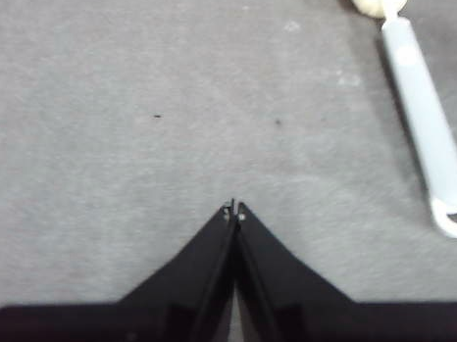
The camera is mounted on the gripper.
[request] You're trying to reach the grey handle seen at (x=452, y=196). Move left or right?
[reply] Right
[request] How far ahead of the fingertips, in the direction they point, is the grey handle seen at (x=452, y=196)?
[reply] About 7.8 centimeters
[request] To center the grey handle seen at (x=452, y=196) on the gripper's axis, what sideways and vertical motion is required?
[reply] 10.7 centimeters right, then 3.6 centimeters down
